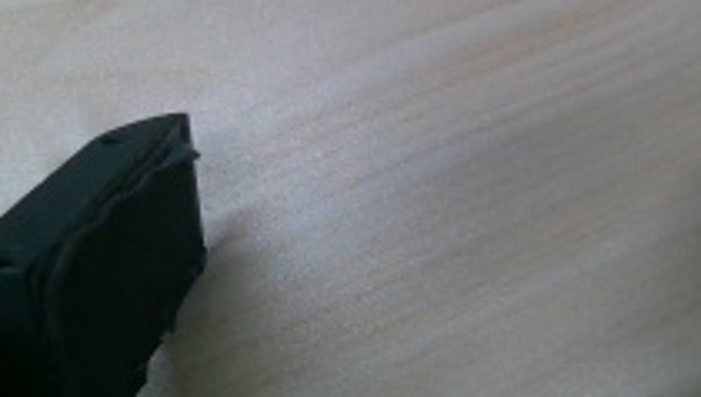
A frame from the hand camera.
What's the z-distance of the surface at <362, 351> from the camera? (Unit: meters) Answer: 0.101 meters.
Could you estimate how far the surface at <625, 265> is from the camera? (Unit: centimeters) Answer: 10.2 centimeters.
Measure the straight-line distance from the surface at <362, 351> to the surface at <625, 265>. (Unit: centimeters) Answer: 3.9 centimeters.
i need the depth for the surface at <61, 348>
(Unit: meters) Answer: 0.067 meters.
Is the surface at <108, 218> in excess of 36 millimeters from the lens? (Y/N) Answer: Y.
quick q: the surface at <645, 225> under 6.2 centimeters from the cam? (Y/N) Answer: N.
